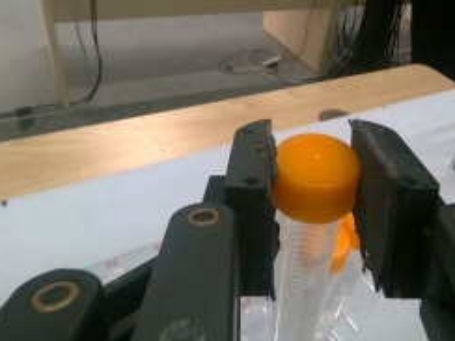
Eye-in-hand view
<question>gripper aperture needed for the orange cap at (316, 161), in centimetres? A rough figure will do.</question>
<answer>2 centimetres, roughly.</answer>
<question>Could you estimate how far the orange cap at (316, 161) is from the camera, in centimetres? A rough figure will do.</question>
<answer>Depth: 10 centimetres.</answer>
